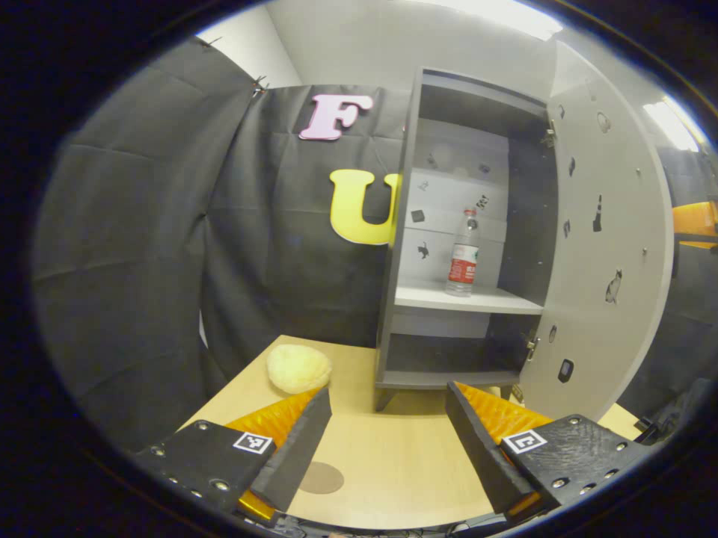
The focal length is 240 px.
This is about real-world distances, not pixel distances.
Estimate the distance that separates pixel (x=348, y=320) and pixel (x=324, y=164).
694 mm
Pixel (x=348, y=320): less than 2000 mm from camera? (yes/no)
yes
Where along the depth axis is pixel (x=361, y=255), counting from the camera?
853 mm
